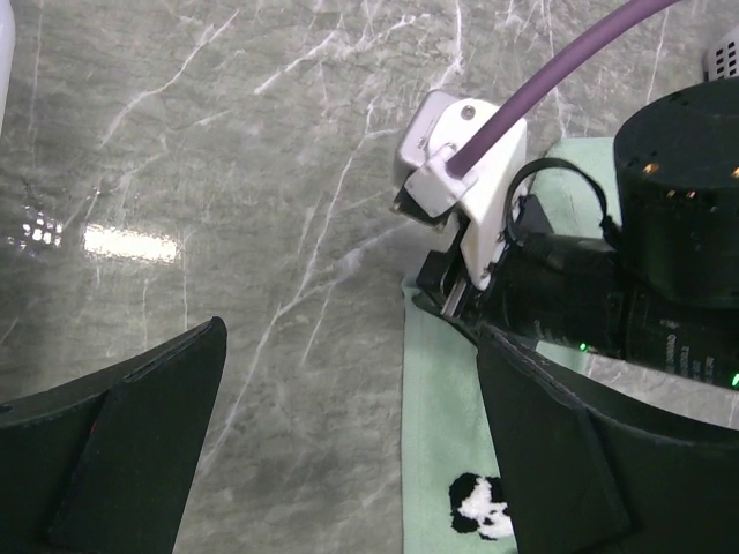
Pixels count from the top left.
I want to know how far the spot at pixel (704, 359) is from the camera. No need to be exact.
17 cm.
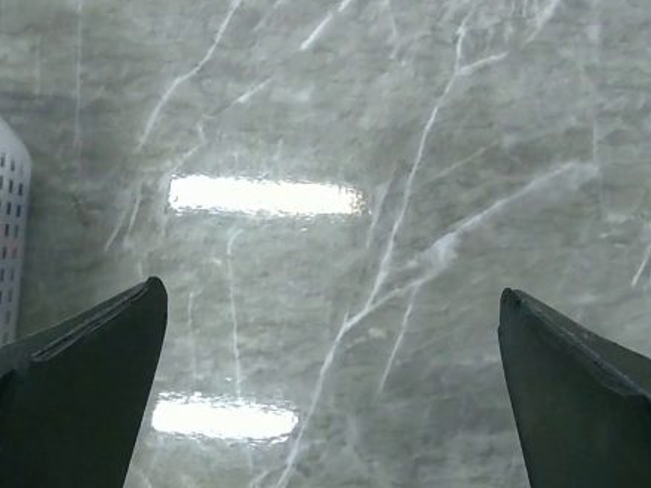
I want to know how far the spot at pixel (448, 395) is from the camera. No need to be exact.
30 cm.
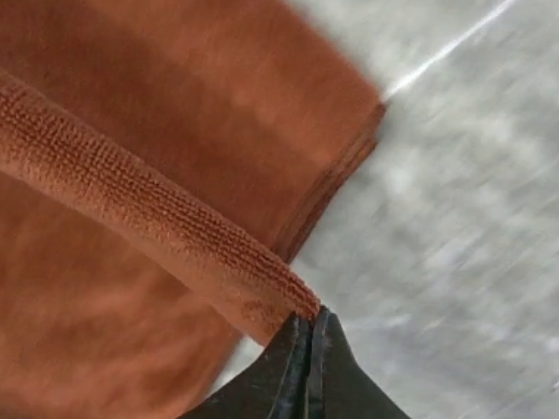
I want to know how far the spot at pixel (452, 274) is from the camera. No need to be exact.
24 cm.
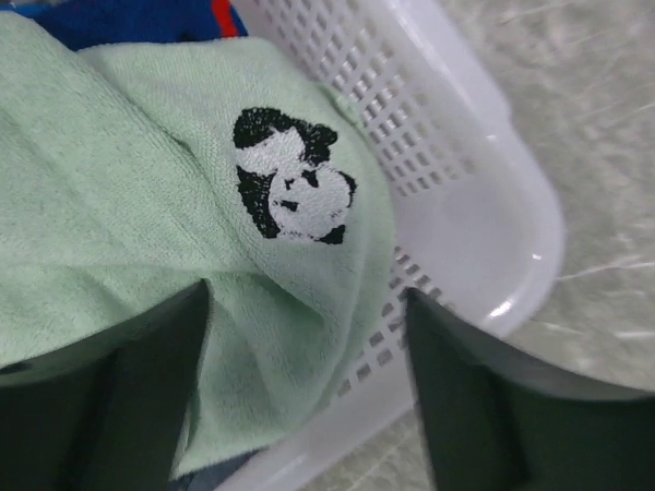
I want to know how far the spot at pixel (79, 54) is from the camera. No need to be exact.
16 cm.
